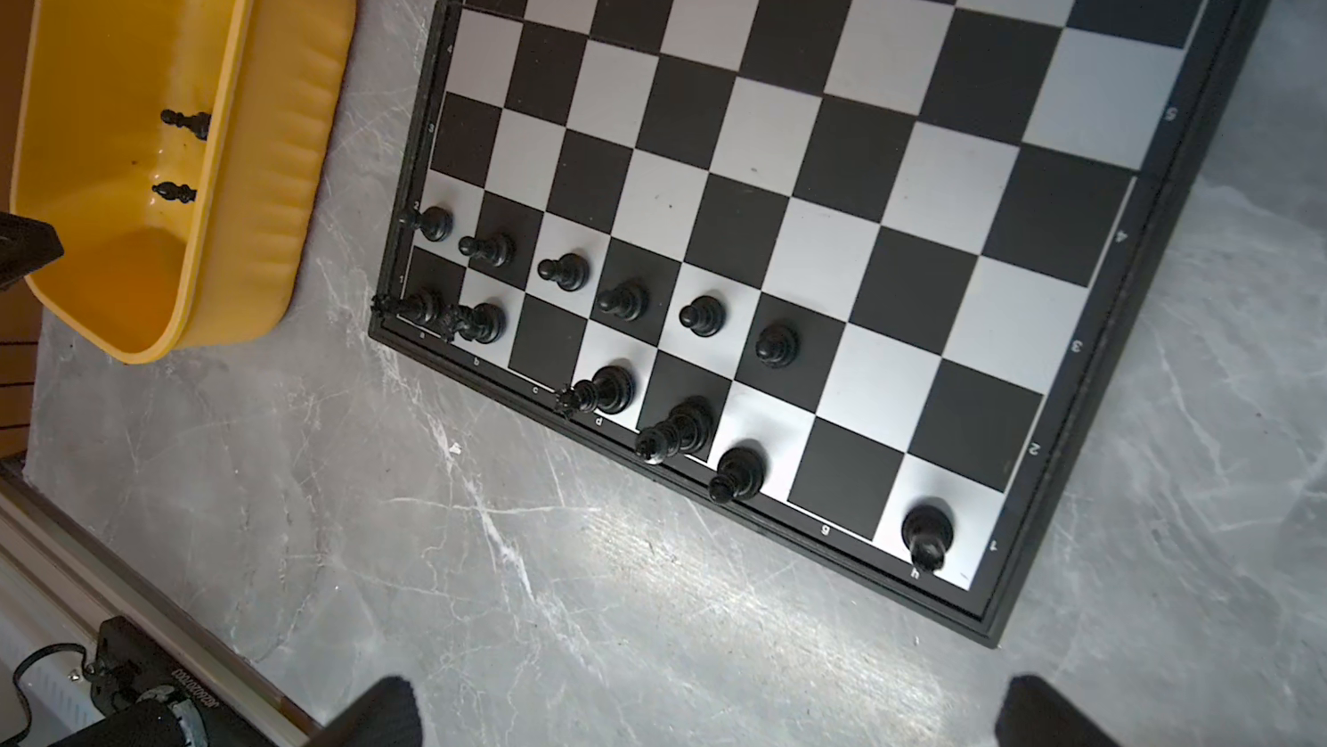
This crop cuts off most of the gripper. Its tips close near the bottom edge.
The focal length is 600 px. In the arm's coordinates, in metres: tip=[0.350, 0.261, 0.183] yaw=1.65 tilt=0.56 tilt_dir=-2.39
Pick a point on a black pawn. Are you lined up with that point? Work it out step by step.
Black pawn: pixel (925, 528)
Spot straight below the gripper: (839, 487)
Error right in the image ≈ 0.032 m
Error up in the image ≈ -0.008 m
Image right, in the arm's axes = (cos(yaw), sin(yaw)) = (cos(1.65), sin(1.65)) = (-0.079, 0.997)
Image up, in the arm's axes = (-sin(yaw), cos(yaw)) = (-0.997, -0.079)
Move = error right × image right + error up × image up = 0.032 × (-0.079, 0.997) + (-0.008) × (-0.997, -0.079) = (0.005, 0.033) m
Target = tip + move = (0.350, 0.261) + (0.005, 0.033) = (0.355, 0.294) m
Distance to move = √(0.005² + 0.033²) = 0.033 m
Lined up (within 0.02 m)? 0.033 ≥ 0.02, so no
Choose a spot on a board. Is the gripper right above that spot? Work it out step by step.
Board: pixel (842, 86)
Spot straight below the gripper: (839, 487)
Error right in the image ≈ 0.001 m
Error up in the image ≈ 0.142 m
Image right, in the arm's axes = (cos(yaw), sin(yaw)) = (cos(1.65), sin(1.65)) = (-0.079, 0.997)
Image up, in the arm's axes = (-sin(yaw), cos(yaw)) = (-0.997, -0.079)
Move = error right × image right + error up × image up = 0.001 × (-0.079, 0.997) + 0.142 × (-0.997, -0.079) = (-0.142, -0.010) m
Target = tip + move = (0.350, 0.261) + (-0.142, -0.010) = (0.208, 0.251) m
Distance to move = √((-0.142)² + (-0.010)²) = 0.142 m
Lined up (within 0.02 m)? 0.142 ≥ 0.02, so no
